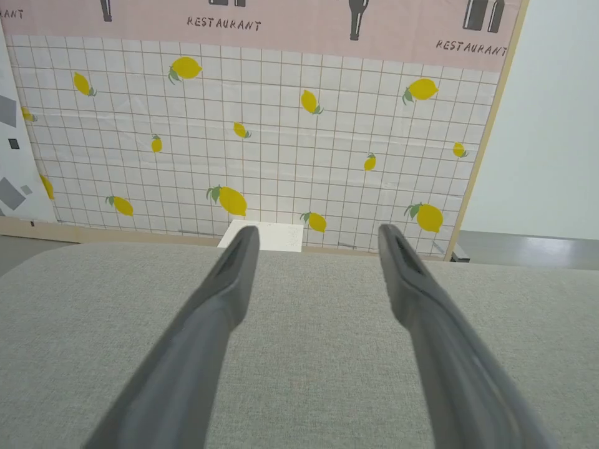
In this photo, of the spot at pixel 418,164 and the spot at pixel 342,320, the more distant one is the spot at pixel 418,164.
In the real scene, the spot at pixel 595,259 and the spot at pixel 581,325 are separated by 45.8 inches, point to point.
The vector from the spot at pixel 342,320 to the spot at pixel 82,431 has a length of 8.4 inches.
